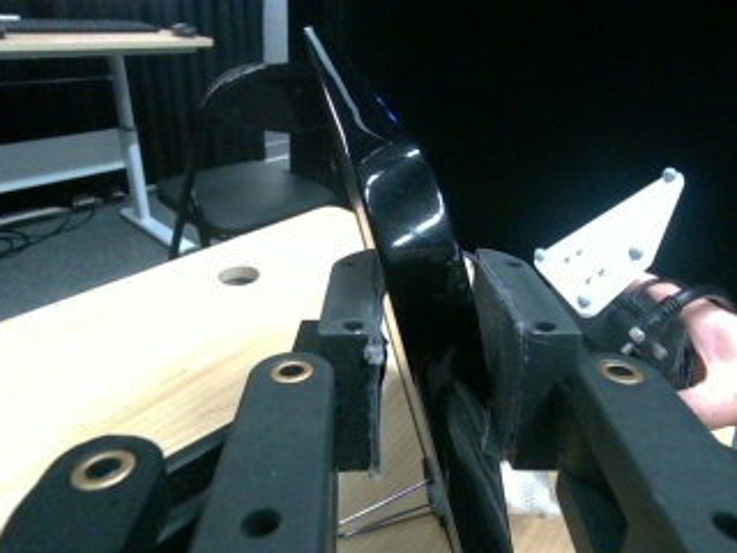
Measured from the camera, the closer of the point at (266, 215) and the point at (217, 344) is the point at (217, 344).
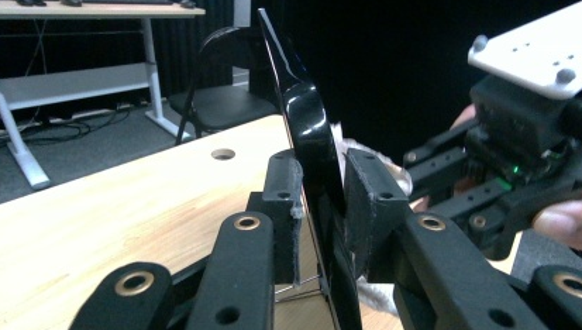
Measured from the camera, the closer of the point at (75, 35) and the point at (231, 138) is the point at (231, 138).
